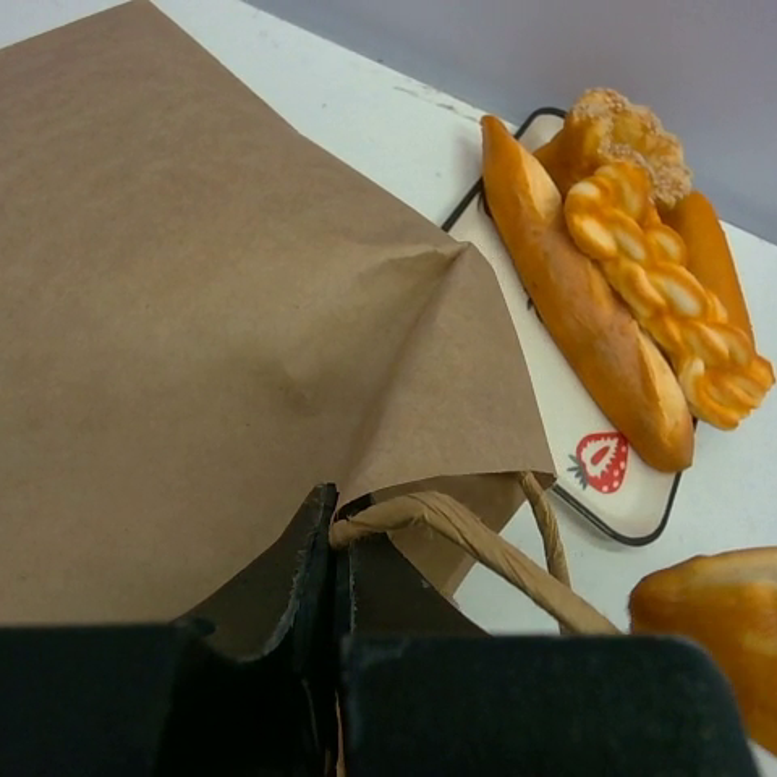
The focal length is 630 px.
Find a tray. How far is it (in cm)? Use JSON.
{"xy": [607, 484], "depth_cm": 47.2}
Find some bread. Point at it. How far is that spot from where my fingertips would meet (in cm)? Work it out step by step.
Where the fingertips would meet: pixel (350, 497), depth: about 14.8 cm
Bread: pixel (622, 368), depth: about 46.8 cm
Forward = object depth - fingertip depth = 46.8 - 14.8 = 32.0 cm
Right of the fingertips: about 18.4 cm
Down from the fingertips: about -4.3 cm
Straight-line distance = sqrt(forward^2 + right^2 + down^2) = sqrt(32.0^2 + 18.4^2 + (-4.3)^2) = 37.2 cm
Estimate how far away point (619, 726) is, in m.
0.031
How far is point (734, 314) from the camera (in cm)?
51.9
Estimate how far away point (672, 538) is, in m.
0.484
